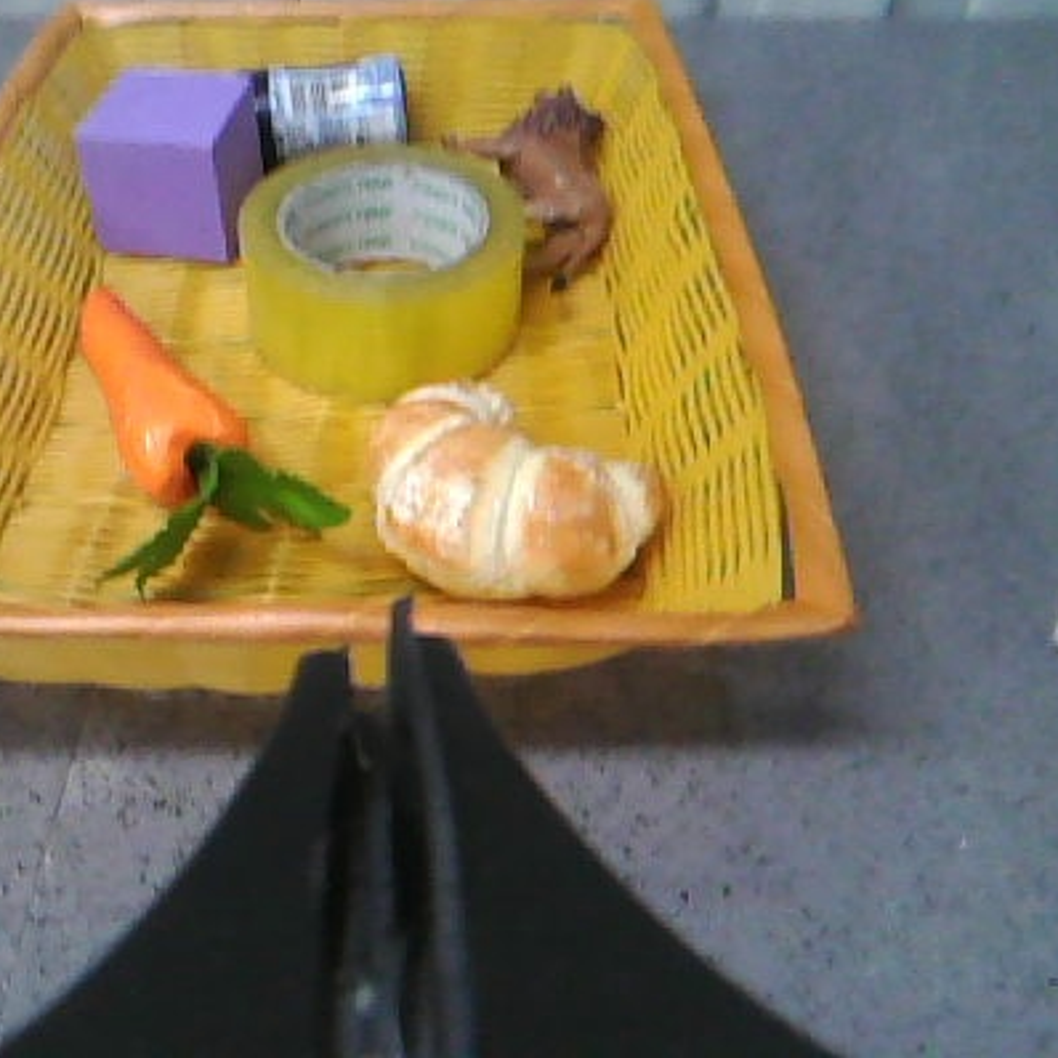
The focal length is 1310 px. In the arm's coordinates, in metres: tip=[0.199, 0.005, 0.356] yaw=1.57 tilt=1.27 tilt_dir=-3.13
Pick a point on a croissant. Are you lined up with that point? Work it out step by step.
Croissant: pixel (490, 514)
Spot straight below the gripper: below the image
Offset right in the image ~ 0.026 m
Offset up in the image ~ 0.205 m
Image right, in the arm's axes = (cos(yaw), sin(yaw)) = (cos(1.57), sin(1.57)) = (0.001, 1.000)
Image up, in the arm's axes = (-sin(yaw), cos(yaw)) = (-1.000, 0.001)
Move = offset right * image right + offset up * image up = 0.026 * (0.001, 1.000) + 0.205 * (-1.000, 0.001) = (-0.205, 0.026) m
New position = tip + move = (0.199, 0.005) + (-0.205, 0.026) = (-0.006, 0.031) m
Length of the move = sqrt((-0.205)**2 + 0.026**2) = 0.207 m
Lined up (within 0.02 m)? 0.207 >= 0.02, so no
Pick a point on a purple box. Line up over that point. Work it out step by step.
Purple box: pixel (166, 147)
Spot straight below the gripper: below the image
Offset right in the image ~ -0.087 m
Offset up in the image ~ 0.399 m
Image right, in the arm's axes = (cos(yaw), sin(yaw)) = (cos(1.57), sin(1.57)) = (0.001, 1.000)
Image up, in the arm's axes = (-sin(yaw), cos(yaw)) = (-1.000, 0.001)
Move = offset right * image right + offset up * image up = -0.087 * (0.001, 1.000) + 0.399 * (-1.000, 0.001) = (-0.399, -0.087) m
New position = tip + move = (0.199, 0.005) + (-0.399, -0.087) = (-0.200, -0.082) m
Length of the move = sqrt((-0.399)**2 + (-0.087)**2) = 0.408 m
Lined up before moving (within 0.02 m)? 0.408 >= 0.02, so no
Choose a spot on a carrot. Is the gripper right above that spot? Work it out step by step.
Carrot: pixel (190, 461)
Spot straight below the gripper: below the image
Offset right in the image ~ -0.066 m
Offset up in the image ~ 0.244 m
Image right, in the arm's axes = (cos(yaw), sin(yaw)) = (cos(1.57), sin(1.57)) = (0.001, 1.000)
Image up, in the arm's axes = (-sin(yaw), cos(yaw)) = (-1.000, 0.001)
Move = offset right * image right + offset up * image up = -0.066 * (0.001, 1.000) + 0.244 * (-1.000, 0.001) = (-0.244, -0.066) m
New position = tip + move = (0.199, 0.005) + (-0.244, -0.066) = (-0.045, -0.061) m
Length of the move = sqrt((-0.244)**2 + (-0.066)**2) = 0.253 m
Lined up (within 0.02 m)? 0.253 >= 0.02, so no
